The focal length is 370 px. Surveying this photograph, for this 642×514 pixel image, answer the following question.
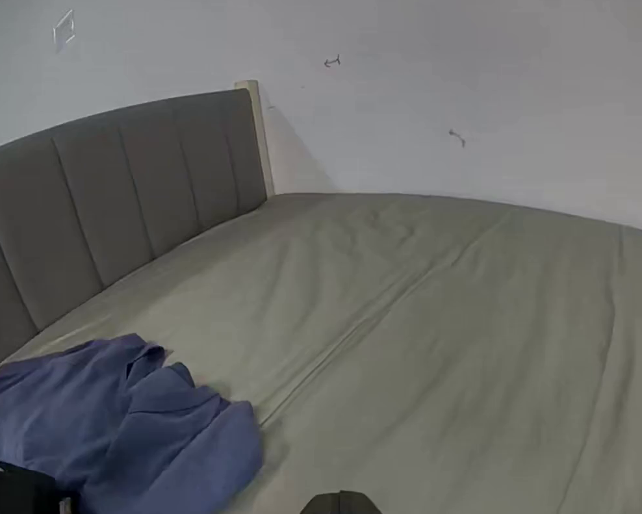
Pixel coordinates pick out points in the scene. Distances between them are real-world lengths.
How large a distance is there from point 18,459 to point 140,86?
1435 millimetres

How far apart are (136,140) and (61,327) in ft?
1.397

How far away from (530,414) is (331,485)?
0.187 metres

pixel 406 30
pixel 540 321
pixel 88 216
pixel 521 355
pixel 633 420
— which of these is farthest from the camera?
pixel 406 30

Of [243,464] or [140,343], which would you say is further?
[140,343]

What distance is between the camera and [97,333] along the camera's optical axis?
1.673 feet

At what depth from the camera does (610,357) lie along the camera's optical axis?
0.320 metres

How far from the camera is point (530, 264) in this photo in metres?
0.542

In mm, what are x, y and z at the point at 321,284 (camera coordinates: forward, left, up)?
(542, 0, -41)

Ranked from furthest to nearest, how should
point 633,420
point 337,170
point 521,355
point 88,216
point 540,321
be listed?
point 337,170, point 88,216, point 540,321, point 521,355, point 633,420

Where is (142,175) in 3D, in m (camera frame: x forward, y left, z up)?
(0.764, 0.392, 0.196)

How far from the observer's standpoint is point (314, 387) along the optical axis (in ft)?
1.122

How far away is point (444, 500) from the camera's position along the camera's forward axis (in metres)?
0.211

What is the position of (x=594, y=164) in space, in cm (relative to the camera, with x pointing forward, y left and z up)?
(74.6, -66.0, 26.9)

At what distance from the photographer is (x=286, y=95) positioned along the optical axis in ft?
3.527

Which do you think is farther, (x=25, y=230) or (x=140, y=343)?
(x=25, y=230)

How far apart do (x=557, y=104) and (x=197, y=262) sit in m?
0.895

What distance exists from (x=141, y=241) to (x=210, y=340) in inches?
17.46

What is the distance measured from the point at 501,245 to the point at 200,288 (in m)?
0.530

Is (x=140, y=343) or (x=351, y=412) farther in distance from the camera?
(x=140, y=343)

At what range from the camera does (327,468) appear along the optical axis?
25.1 cm

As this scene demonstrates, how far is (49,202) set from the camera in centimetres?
57.5

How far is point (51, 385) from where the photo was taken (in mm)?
382
